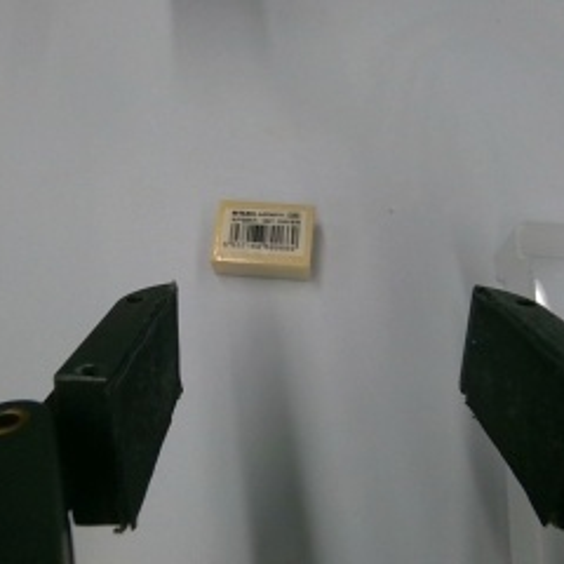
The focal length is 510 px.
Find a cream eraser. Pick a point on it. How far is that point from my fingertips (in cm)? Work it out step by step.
Where the fingertips would meet: pixel (312, 311), depth ≈ 11.2 cm
Cream eraser: pixel (264, 231), depth ≈ 16.5 cm
Forward = object depth - fingertip depth = 16.5 - 11.2 = 5.3 cm
Right of the fingertips ≈ -1.1 cm
Down from the fingertips ≈ -2.3 cm
Total distance = √(forward² + right² + down²) = √(5.3² + (-1.1)² + (-2.3)²) = 5.9 cm
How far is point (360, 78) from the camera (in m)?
0.205
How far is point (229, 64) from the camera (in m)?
0.210
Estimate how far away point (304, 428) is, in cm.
15.5
